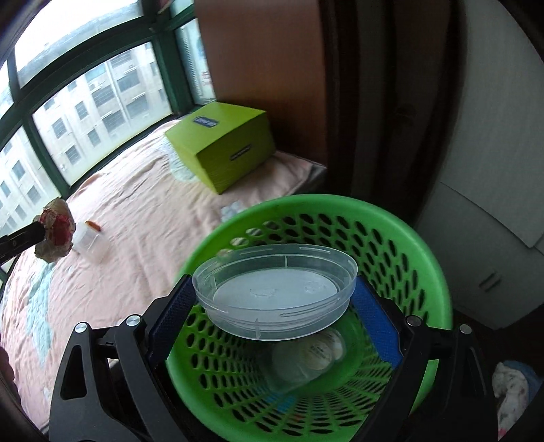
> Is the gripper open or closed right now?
It is closed around a clear container.
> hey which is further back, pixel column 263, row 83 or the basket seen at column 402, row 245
pixel column 263, row 83
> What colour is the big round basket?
Bright green.
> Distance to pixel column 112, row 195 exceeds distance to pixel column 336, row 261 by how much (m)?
0.291
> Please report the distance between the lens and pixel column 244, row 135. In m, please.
0.313
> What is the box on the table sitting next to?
The box is next to the dark upright panel at the back of the table.
